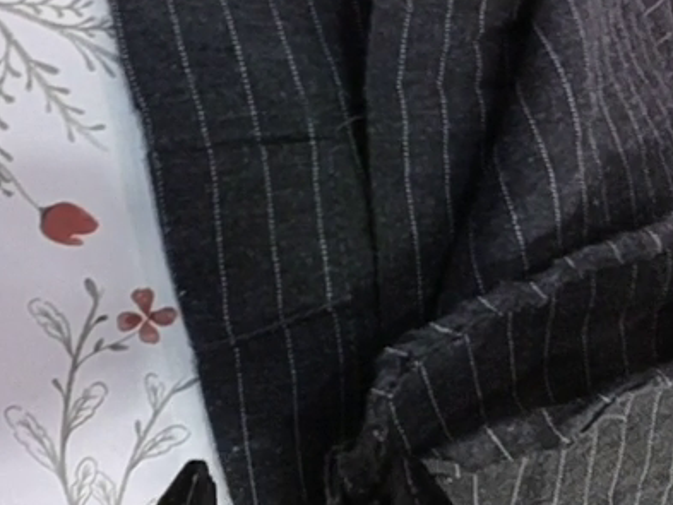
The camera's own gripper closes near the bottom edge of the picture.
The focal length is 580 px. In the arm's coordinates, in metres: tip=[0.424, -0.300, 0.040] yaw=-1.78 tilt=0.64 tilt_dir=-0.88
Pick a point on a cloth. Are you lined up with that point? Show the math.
Cloth: pixel (423, 50)
Where the gripper would land, going straight down: (246, 428)
Gap right in the picture ≈ 0.037 m
Gap up in the picture ≈ 0.085 m
Picture right, in the arm's axes = (cos(yaw), sin(yaw)) = (cos(-1.78), sin(-1.78)) = (-0.208, -0.978)
Picture up, in the arm's axes = (-sin(yaw), cos(yaw)) = (0.978, -0.208)
Move = gap right × picture right + gap up × picture up = 0.037 × (-0.208, -0.978) + 0.085 × (0.978, -0.208) = (0.075, -0.054) m
Target = tip + move = (0.424, -0.300) + (0.075, -0.054) = (0.499, -0.354) m
Distance to move = √(0.075² + (-0.054)²) = 0.092 m
Lined up (within 0.02 m)? 0.092 ≥ 0.02, so no
